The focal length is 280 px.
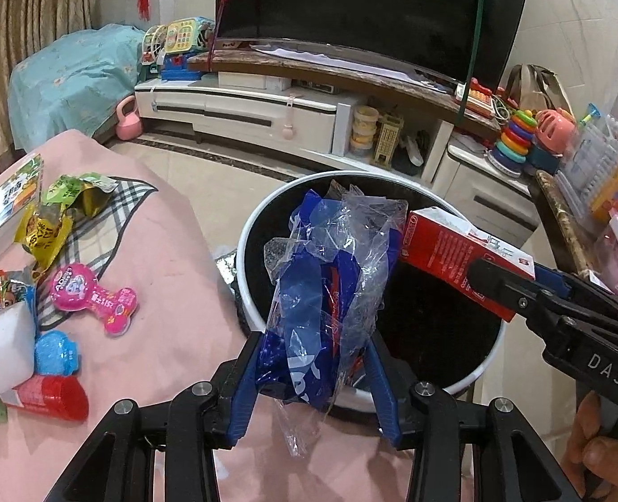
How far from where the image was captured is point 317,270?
0.362 feet

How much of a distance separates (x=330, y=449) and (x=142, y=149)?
1.477 m

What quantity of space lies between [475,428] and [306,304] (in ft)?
0.251

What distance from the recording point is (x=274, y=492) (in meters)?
0.099

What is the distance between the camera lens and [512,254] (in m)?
0.129

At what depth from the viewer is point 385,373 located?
0.083 metres

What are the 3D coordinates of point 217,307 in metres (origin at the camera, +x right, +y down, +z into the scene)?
(-0.058, 0.035, 0.164)

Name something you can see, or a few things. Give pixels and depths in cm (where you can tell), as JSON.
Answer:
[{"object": "red tube", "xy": [53, 396]}, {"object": "pink bone-shaped packet", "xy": [96, 298], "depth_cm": 15.1}, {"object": "pink-covered table", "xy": [178, 314], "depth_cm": 15.9}, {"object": "white block", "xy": [2, 354]}, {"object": "trash bin", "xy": [254, 224], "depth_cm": 18.3}]

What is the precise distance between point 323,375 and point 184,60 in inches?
54.13

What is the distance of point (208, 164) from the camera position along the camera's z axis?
1.071 m

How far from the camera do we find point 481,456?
0.052m

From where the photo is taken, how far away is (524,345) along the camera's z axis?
44.4 centimetres

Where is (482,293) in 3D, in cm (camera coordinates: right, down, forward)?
(9.2, 2.1, 12.4)

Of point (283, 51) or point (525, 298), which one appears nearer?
point (525, 298)

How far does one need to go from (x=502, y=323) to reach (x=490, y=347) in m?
0.022

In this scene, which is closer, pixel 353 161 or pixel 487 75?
pixel 487 75

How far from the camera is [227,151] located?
1108 millimetres

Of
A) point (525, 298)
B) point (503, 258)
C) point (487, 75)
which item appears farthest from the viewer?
point (487, 75)
